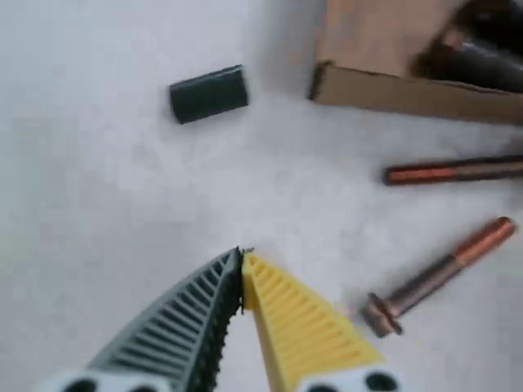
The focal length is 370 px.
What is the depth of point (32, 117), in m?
0.179
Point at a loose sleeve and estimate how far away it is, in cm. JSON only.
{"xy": [208, 95], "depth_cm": 15.5}
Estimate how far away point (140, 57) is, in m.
0.177
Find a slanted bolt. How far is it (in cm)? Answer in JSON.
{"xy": [440, 274], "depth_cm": 15.3}
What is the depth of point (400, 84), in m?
0.140
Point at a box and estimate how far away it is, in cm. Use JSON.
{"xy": [392, 88], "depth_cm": 14.3}
